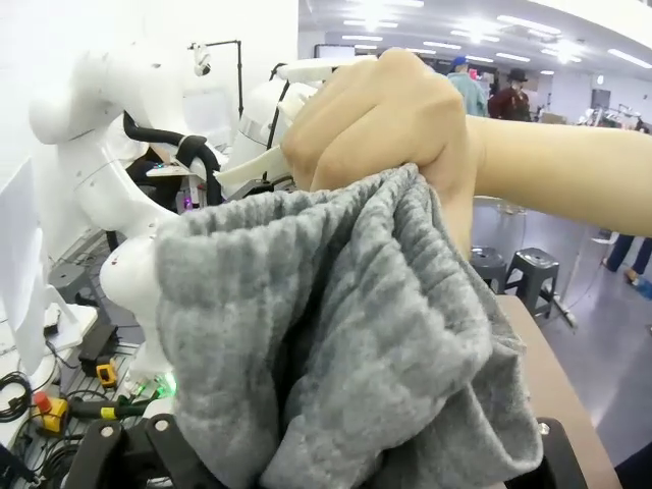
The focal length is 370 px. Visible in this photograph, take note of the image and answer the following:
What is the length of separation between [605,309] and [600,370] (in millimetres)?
759

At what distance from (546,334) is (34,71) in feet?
12.28

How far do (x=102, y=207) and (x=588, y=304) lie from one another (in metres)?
2.97

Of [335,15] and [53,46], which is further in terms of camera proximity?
[335,15]

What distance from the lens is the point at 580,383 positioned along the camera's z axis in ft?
5.32

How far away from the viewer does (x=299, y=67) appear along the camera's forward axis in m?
0.28

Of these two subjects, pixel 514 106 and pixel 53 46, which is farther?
pixel 514 106

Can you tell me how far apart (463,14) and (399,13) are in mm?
1003

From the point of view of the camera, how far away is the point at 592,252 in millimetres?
3029

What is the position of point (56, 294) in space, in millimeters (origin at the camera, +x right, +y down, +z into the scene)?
(-743, 106, 827)

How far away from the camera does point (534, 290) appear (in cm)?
201.4

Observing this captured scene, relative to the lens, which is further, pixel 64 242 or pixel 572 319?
pixel 64 242

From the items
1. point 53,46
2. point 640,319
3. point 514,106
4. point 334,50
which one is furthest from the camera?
point 334,50

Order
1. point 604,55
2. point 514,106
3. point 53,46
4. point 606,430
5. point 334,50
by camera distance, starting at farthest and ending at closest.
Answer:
point 334,50 > point 604,55 > point 514,106 > point 53,46 > point 606,430

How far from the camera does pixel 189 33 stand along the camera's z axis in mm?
3185

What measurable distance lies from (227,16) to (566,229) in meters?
4.36

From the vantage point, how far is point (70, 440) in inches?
23.55

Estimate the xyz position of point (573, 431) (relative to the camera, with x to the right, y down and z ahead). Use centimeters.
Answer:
(43.9, 31.1, 49.9)

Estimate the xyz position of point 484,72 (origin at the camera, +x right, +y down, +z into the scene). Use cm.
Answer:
(281.8, -326.3, 558.9)

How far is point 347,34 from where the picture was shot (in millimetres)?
6384

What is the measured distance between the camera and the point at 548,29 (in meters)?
3.89

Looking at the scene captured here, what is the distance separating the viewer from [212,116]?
2.11 meters

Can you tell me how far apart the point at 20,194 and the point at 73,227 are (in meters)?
2.51
